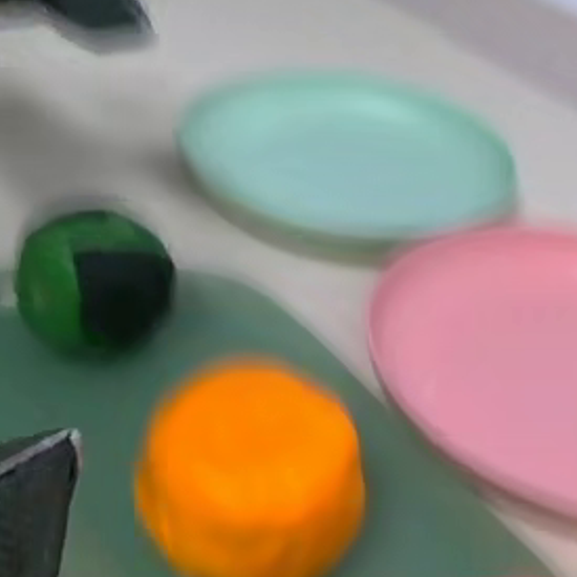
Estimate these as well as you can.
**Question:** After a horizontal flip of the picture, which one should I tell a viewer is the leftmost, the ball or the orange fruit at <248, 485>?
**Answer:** the orange fruit

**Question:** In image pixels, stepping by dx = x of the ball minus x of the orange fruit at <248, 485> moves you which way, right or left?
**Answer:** left

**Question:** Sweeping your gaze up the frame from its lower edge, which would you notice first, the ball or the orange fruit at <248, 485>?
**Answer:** the orange fruit

